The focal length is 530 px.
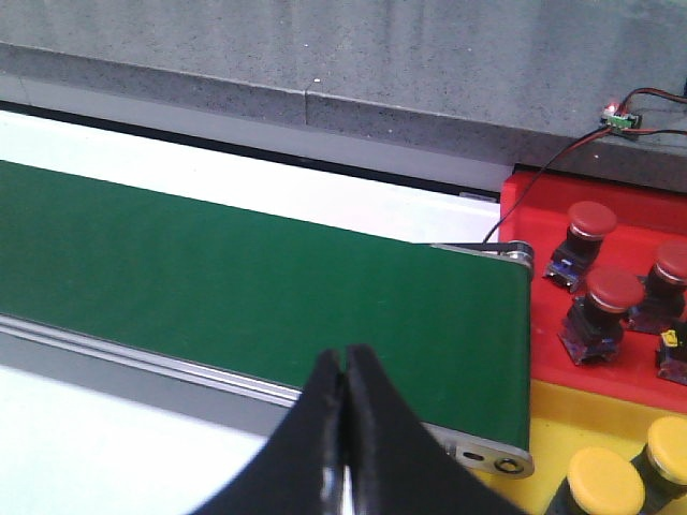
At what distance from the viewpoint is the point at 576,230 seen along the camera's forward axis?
1.423 feet

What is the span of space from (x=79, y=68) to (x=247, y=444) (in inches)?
18.04

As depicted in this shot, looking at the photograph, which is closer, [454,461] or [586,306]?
[454,461]

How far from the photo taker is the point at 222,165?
60.1 centimetres

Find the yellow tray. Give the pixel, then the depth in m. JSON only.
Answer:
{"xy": [558, 429], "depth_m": 0.377}

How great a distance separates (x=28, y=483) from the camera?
342 mm

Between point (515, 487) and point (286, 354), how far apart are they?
174 mm

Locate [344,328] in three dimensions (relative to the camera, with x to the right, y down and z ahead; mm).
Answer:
(3, 56, 352)

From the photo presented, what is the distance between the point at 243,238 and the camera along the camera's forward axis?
1.352ft

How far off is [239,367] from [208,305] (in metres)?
0.057

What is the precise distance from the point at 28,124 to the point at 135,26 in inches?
7.11

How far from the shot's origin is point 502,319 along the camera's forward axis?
1.185 feet

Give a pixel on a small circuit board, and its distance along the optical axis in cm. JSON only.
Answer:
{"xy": [620, 118], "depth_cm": 48.5}

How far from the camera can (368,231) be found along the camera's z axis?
1.731 feet

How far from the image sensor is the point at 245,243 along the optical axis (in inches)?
16.07

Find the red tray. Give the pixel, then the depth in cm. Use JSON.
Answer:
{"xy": [537, 204], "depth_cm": 55.3}

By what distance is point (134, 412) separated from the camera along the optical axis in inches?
14.99

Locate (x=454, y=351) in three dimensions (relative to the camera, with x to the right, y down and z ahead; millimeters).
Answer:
(74, 68, 341)

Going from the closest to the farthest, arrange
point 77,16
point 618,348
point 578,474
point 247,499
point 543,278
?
1. point 247,499
2. point 578,474
3. point 618,348
4. point 543,278
5. point 77,16

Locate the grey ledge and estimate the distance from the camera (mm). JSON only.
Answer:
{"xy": [322, 54], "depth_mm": 597}

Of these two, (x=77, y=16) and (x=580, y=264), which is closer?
(x=580, y=264)
